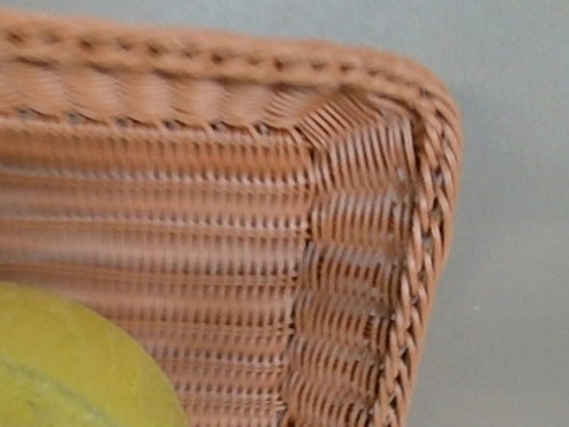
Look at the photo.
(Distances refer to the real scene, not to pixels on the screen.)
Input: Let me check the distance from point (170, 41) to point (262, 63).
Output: 0.034m
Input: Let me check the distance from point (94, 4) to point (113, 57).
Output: 0.056m
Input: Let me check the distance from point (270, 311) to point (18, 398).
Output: 0.207m
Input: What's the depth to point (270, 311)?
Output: 0.302m
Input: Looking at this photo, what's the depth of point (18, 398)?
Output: 0.100m
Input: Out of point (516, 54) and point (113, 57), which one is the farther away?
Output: point (516, 54)
